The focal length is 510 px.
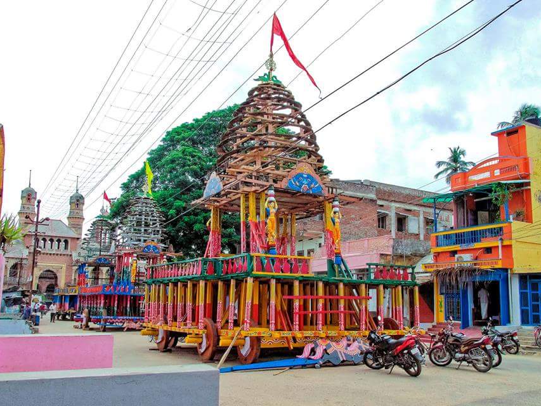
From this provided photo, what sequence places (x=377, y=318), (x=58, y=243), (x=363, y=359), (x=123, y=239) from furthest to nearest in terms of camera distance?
(x=58, y=243)
(x=123, y=239)
(x=377, y=318)
(x=363, y=359)

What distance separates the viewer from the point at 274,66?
1736 centimetres

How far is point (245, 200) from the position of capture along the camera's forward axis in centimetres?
1557

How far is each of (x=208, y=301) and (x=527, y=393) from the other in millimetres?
8106

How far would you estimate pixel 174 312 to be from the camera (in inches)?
657

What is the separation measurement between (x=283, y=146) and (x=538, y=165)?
47.9 ft

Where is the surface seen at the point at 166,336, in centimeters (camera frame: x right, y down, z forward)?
(-339, 435, 1679)

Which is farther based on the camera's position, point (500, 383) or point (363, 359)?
point (363, 359)

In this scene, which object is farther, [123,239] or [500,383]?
[123,239]

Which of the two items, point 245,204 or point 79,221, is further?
point 79,221

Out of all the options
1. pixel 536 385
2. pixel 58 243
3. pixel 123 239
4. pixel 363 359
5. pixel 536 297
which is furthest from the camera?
pixel 58 243

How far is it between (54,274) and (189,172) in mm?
44056

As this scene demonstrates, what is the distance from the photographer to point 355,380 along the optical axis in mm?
11123

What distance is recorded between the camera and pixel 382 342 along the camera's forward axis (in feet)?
41.3

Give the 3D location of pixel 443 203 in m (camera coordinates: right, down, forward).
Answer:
(12.95, 0.07, 38.40)

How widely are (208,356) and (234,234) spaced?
1761 cm

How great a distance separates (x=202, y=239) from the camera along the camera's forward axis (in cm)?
3252

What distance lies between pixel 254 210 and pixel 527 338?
13.3 meters

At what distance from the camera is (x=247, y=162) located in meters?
16.5

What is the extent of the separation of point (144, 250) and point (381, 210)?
1675 centimetres

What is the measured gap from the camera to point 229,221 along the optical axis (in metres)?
31.1

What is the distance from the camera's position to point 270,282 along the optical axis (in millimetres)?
13446

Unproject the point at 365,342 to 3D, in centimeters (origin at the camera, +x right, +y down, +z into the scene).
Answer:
(261, 385, 1421)
